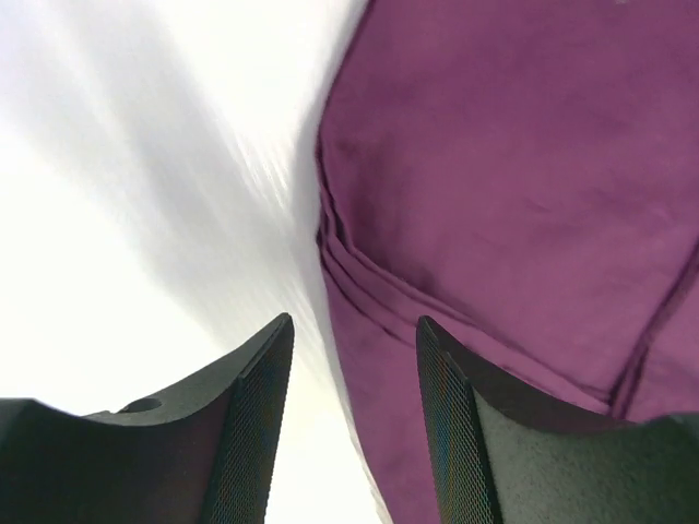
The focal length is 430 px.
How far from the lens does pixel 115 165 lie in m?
0.137

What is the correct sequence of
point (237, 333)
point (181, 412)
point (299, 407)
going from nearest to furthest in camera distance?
point (181, 412)
point (237, 333)
point (299, 407)

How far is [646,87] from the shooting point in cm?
18.0

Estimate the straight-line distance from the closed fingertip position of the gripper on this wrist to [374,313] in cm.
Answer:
3.7

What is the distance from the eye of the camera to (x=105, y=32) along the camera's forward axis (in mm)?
123

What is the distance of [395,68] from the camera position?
149mm

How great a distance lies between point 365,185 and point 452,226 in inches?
1.72

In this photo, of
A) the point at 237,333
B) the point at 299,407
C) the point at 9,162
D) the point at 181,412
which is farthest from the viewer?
the point at 299,407

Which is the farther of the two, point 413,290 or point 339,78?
point 413,290

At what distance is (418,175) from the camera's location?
16.7 cm

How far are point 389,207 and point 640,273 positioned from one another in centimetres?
15.1

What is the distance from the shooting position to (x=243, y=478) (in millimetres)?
85

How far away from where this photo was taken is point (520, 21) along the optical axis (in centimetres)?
15.2

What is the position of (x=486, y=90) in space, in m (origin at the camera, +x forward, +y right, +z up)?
(0.160, 0.049, 0.066)

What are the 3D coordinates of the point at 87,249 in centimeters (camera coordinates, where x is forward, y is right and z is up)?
(14.4, -9.2, 0.5)

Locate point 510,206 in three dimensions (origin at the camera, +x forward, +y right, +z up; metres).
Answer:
(0.185, 0.067, 0.025)

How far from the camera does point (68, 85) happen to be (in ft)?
0.410

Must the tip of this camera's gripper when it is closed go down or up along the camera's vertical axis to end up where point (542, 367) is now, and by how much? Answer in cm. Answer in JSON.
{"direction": "down", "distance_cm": 3.5}

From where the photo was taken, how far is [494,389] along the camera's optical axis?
8.3 centimetres

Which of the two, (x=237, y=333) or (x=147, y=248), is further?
(x=237, y=333)

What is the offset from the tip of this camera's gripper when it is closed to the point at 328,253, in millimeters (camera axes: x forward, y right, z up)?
(17, -10, 25)

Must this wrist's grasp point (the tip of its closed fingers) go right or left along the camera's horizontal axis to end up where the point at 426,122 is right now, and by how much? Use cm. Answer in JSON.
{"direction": "right", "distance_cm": 2.7}

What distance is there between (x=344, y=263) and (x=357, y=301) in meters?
0.020

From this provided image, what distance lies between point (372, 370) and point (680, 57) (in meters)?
0.191

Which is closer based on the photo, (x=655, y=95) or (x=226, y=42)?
(x=226, y=42)

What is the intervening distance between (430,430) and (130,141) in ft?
0.421
